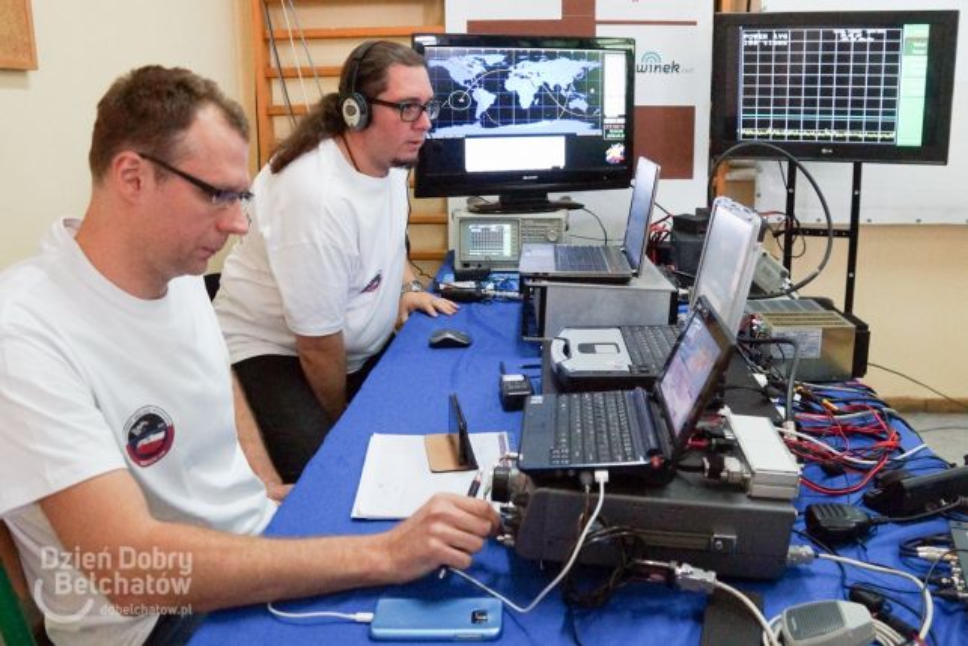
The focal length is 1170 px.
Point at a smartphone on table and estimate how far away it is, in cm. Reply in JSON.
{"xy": [437, 619], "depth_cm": 131.7}
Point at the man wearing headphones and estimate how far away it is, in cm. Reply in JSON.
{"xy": [327, 252], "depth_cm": 212.1}
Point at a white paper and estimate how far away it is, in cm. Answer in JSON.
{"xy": [413, 475], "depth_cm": 159.6}
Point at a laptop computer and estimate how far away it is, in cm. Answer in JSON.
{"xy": [658, 341], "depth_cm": 186.2}
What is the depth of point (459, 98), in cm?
278.6
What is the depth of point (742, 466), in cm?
136.7
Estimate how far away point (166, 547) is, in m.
1.34
